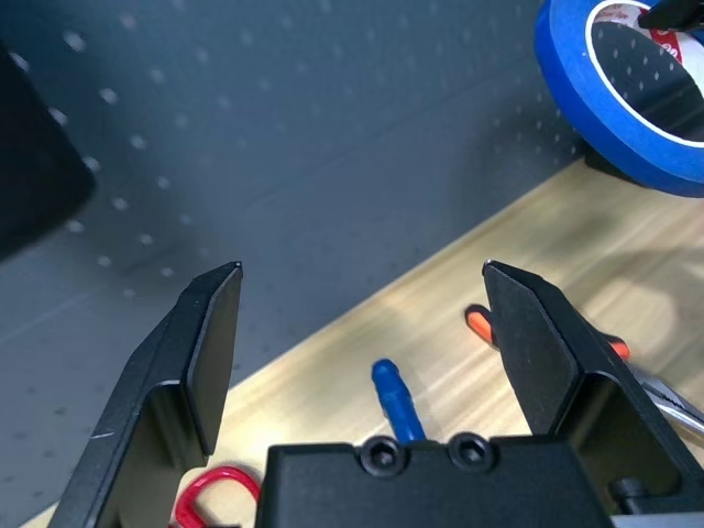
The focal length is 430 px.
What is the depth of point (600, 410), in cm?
8.2
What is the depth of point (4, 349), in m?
0.22
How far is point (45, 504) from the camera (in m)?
0.27
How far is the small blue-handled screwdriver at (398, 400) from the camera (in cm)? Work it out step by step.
Real size ≈ 2.0 cm
Endpoints: (381, 407), (410, 396)
Size in the image = √((410 - 381)² + (407 - 396)²) = 31 px
Distance from the camera = focal length · real size / size in the image = 430 · 2.0 / 31 = 27.7 cm
